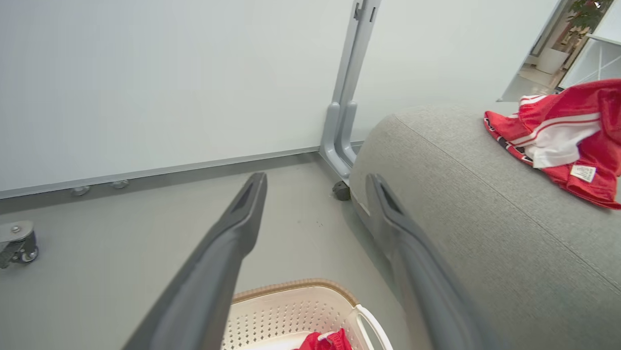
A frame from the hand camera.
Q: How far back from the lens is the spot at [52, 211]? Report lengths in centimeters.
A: Approximately 55.9 centimetres
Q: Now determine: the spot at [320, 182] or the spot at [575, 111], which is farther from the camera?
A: The spot at [320, 182]
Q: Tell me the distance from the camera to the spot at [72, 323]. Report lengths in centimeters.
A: Approximately 40.7 centimetres
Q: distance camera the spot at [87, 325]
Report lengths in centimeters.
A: Approximately 41.0 centimetres
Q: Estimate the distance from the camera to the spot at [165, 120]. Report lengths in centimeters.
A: Approximately 55.6 centimetres
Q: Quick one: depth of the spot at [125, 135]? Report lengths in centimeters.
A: Approximately 53.6 centimetres
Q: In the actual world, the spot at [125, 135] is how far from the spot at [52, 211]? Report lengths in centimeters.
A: Approximately 26.7 centimetres
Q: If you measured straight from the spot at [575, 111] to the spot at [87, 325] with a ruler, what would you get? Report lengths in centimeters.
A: Approximately 84.2 centimetres
